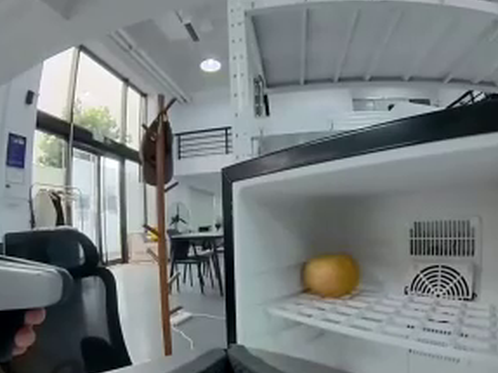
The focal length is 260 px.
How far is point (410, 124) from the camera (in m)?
0.16
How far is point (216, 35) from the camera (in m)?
4.43
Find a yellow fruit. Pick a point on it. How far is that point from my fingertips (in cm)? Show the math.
Where the fingertips would meet: pixel (212, 340), depth ≈ 10.7 cm
Yellow fruit: pixel (330, 276), depth ≈ 31.9 cm
Ahead = object depth − fingertip depth = 31.9 − 10.7 = 21.2 cm
Right of the fingertips ≈ 13.7 cm
Down from the fingertips ≈ 2.3 cm
Total distance = √(ahead² + right² + down²) = √(21.2² + 13.7² + 2.3²) = 25.3 cm
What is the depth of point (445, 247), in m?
0.29
